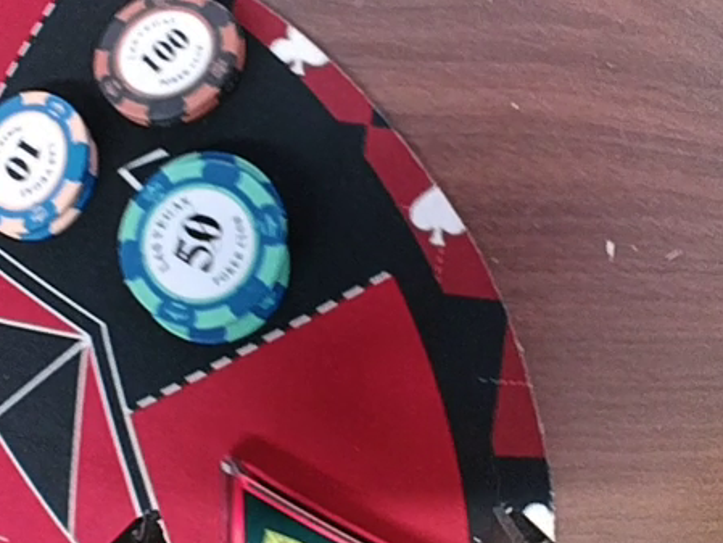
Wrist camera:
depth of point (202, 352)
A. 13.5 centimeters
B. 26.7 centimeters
A
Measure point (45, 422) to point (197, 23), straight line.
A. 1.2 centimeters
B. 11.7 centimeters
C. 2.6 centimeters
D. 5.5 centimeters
B
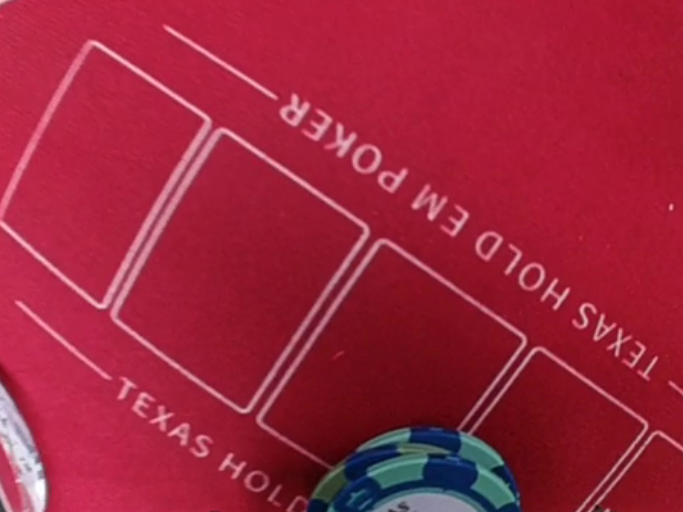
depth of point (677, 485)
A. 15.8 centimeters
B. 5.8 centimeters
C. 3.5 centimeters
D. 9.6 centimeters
D
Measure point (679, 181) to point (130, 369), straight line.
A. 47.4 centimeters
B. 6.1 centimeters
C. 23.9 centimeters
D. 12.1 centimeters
D
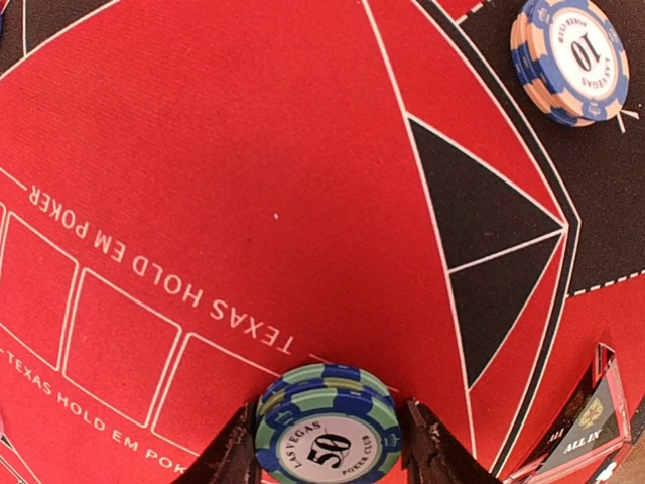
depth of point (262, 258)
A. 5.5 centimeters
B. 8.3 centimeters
B
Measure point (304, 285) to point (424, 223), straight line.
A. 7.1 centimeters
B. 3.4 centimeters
B
